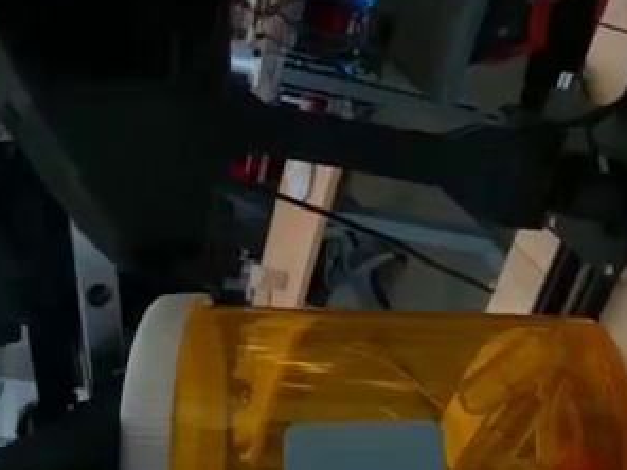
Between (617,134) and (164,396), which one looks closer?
(164,396)

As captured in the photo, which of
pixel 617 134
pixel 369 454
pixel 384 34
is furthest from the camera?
pixel 384 34

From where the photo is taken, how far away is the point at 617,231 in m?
0.590

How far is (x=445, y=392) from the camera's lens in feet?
0.294

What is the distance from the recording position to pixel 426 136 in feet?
1.809

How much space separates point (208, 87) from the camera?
12.6cm

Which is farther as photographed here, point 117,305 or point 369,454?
point 117,305

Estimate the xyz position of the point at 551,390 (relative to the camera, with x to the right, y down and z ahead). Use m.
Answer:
(0.032, 0.021, 0.089)

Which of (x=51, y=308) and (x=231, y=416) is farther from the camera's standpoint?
(x=51, y=308)

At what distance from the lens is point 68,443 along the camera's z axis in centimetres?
7.7

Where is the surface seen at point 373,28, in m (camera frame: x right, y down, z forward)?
(0.287, -0.974, 3.346)

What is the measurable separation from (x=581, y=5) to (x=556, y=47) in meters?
0.152

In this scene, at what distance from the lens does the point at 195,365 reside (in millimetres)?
89

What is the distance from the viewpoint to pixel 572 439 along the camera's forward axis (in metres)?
0.086

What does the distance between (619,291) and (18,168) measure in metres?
0.566

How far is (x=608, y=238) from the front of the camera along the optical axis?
0.595 m

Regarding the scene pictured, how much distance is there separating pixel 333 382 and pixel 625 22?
2.229 ft

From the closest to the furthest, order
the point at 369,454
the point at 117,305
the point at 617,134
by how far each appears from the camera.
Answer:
1. the point at 369,454
2. the point at 117,305
3. the point at 617,134

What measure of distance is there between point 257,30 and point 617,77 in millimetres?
1907

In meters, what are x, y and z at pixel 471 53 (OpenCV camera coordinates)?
(0.544, -0.620, 2.419)

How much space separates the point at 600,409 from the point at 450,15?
2656 millimetres

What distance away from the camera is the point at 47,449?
0.074m

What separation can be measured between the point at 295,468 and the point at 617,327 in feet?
1.924
